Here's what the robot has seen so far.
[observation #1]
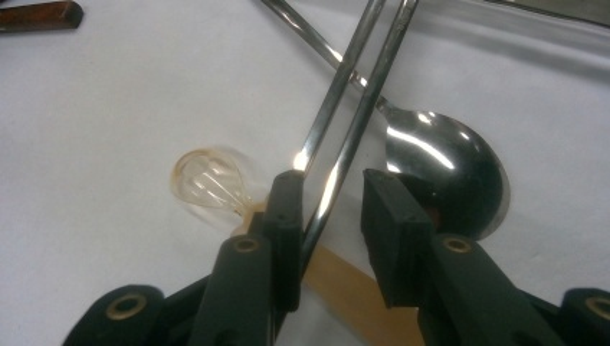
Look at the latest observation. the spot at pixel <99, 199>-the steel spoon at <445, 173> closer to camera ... steel spoon at <445, 173>
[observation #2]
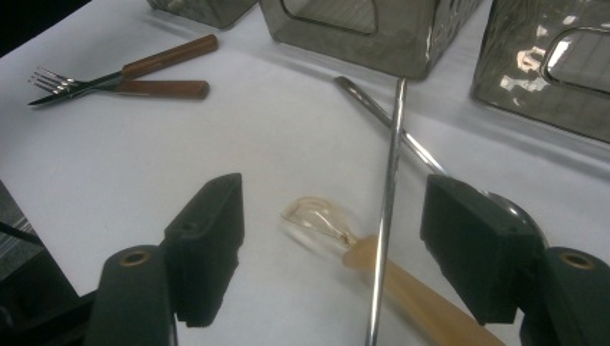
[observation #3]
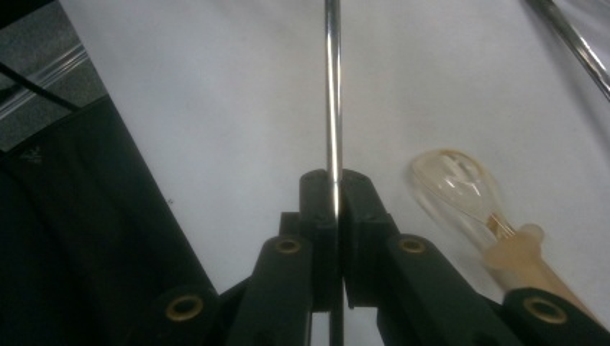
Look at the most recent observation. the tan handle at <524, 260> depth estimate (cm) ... 12.9
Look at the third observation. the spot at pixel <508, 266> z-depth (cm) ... 13.0
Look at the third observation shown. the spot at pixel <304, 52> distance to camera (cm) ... 18.1
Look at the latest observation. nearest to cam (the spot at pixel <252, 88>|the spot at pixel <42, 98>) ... spot at pixel <252, 88>
